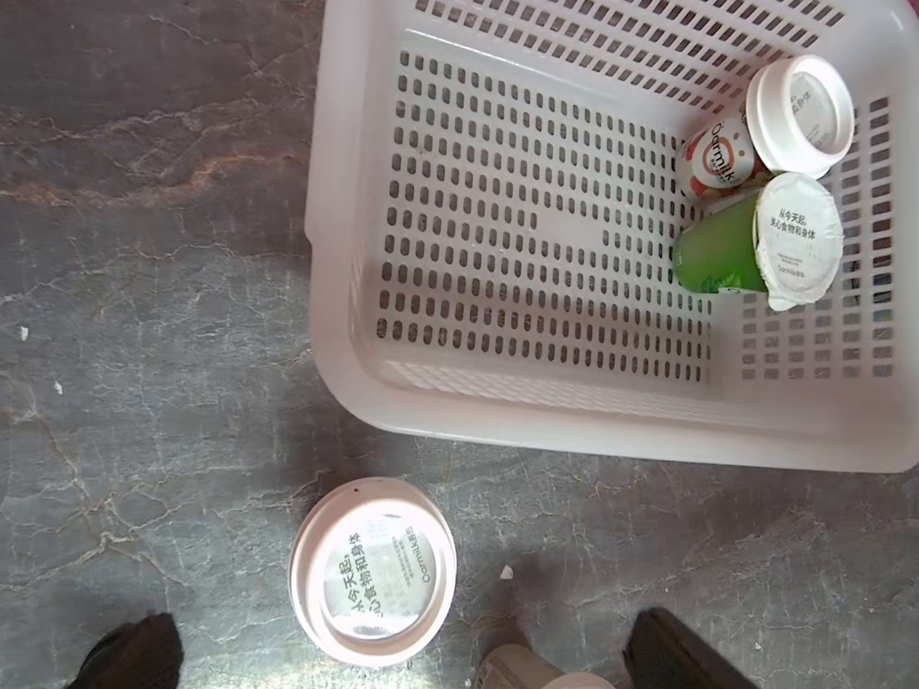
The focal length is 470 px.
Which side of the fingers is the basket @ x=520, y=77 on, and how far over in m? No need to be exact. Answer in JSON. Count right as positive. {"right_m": 0.08}
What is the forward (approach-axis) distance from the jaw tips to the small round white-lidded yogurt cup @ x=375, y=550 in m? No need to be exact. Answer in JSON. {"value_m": 0.09}
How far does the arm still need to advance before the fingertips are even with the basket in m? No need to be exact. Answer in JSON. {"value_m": 0.30}
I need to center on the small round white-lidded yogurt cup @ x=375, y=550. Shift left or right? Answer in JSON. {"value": "left"}
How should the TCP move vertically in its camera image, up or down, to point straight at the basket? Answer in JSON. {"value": "up"}
